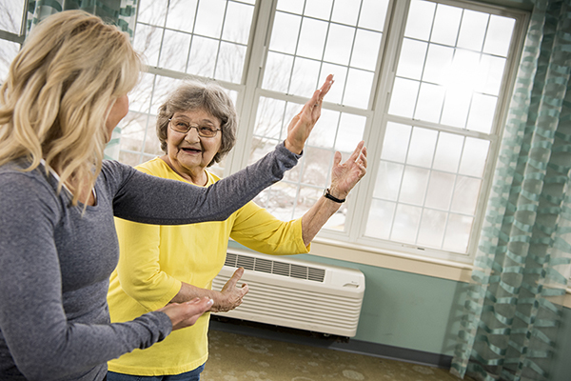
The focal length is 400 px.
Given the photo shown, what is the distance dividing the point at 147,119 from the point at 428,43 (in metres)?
2.35

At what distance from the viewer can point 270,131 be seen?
3.21 meters

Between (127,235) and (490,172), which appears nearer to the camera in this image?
(127,235)

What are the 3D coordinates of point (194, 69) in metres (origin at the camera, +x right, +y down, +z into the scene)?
(-0.72, -0.96, 3.13)

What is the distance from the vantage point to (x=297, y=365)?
9.18ft

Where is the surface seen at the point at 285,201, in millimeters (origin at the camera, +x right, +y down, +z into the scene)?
(-4, 90, 3252)

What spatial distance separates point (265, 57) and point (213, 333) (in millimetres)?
2200

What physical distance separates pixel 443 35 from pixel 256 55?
5.06 feet

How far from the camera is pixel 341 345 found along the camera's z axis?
3174mm

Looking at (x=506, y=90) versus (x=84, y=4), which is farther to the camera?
(x=506, y=90)

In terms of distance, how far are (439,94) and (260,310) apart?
223 cm

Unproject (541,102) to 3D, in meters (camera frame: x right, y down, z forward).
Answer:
(1.90, -0.65, 2.95)

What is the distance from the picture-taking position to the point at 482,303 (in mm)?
2969

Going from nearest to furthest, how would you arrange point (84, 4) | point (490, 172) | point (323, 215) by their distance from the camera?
point (323, 215) → point (84, 4) → point (490, 172)

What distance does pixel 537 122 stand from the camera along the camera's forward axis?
2936 millimetres

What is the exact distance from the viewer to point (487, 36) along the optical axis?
326 centimetres

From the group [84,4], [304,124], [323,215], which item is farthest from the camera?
[84,4]

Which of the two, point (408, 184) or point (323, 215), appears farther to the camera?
point (408, 184)

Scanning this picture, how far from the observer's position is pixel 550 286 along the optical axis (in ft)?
9.20

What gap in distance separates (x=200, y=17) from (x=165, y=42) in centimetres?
34

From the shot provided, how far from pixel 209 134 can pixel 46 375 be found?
87cm

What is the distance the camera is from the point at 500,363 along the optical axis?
2957 mm

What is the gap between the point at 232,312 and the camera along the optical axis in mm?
2867
